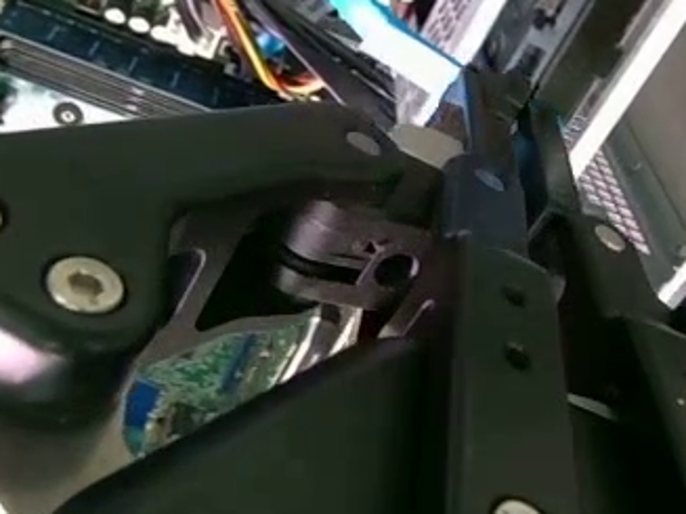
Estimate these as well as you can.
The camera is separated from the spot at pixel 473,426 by 0.07 m.
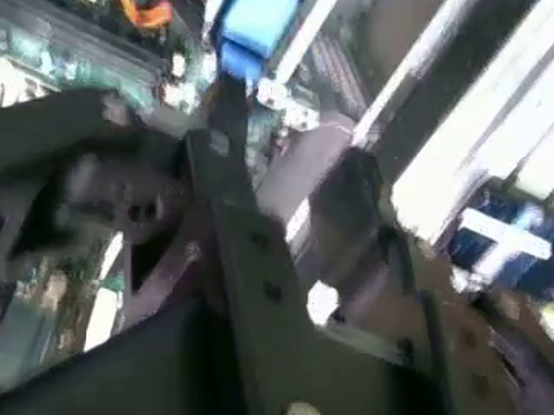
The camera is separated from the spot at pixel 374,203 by 0.13 m.
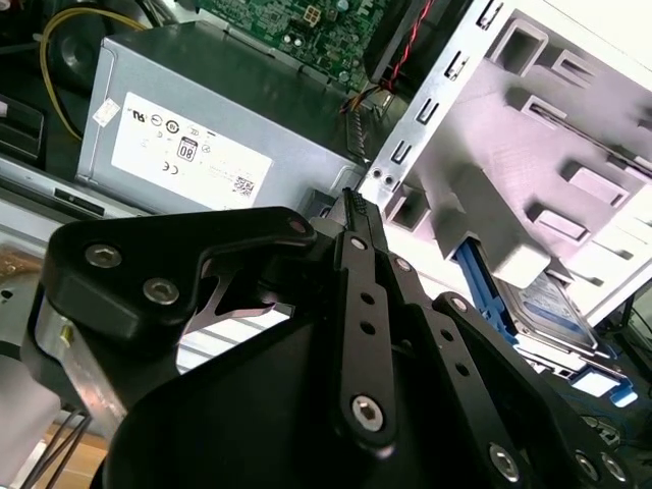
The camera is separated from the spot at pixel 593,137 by 0.35 m.
